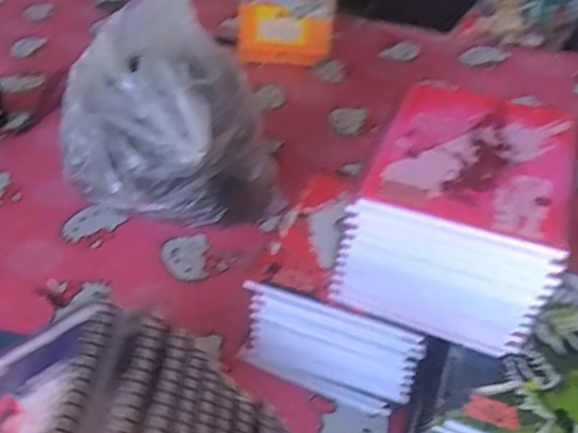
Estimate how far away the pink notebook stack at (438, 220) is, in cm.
55.7
